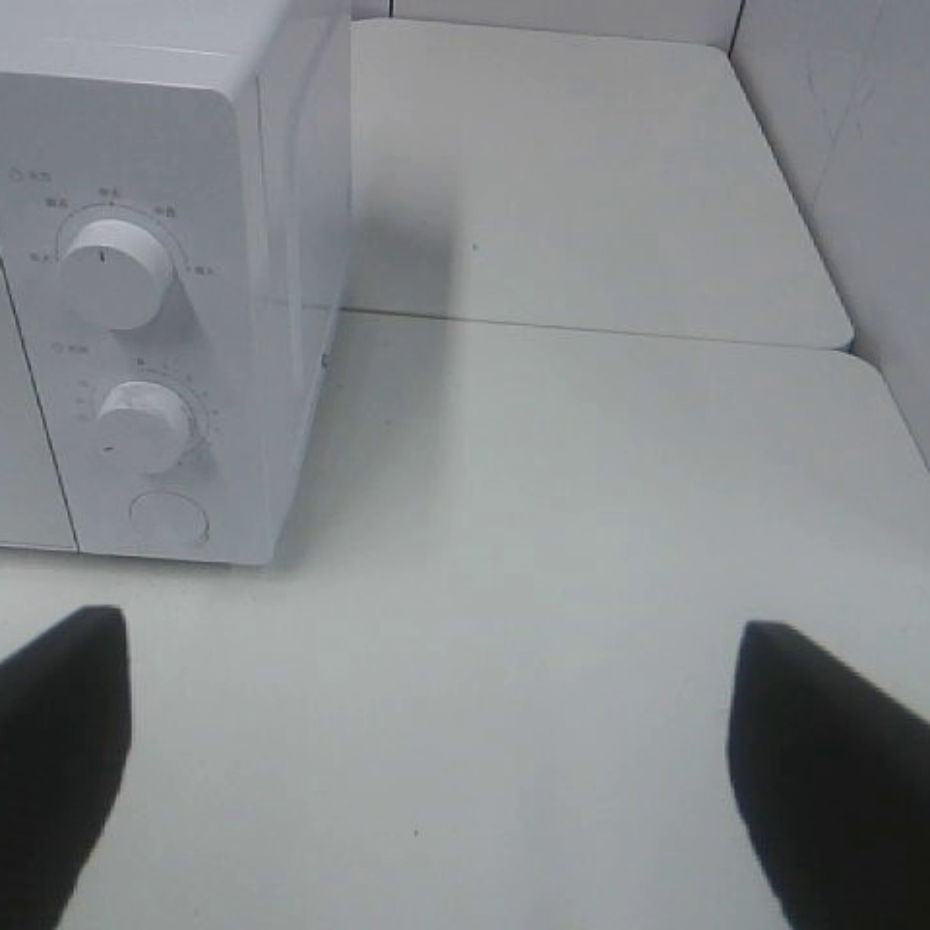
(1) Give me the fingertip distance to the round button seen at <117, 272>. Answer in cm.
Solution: That's about 26.3 cm.
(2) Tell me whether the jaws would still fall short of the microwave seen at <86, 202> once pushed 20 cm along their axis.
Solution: yep
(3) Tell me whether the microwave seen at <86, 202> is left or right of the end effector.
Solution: Left, judging by the image.
